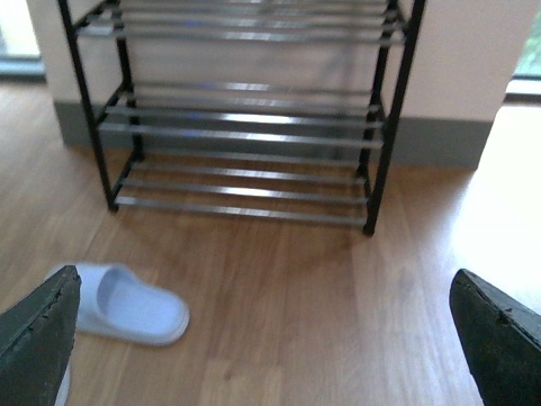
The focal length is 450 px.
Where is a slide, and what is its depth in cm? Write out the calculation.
Pixel: (132, 305)
Endpoints: (123, 340), (136, 275)
Size in the image = √((136 - 123)² + (340 - 275)²) = 66 px
Actual size ≈ 9.7 cm
Distance from the camera = focal length × actual size / size in the image = 450 × 9.7 / 66 = 66.1 cm
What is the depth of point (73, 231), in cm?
80.9
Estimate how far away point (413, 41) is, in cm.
55.5
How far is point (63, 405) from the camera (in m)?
0.566
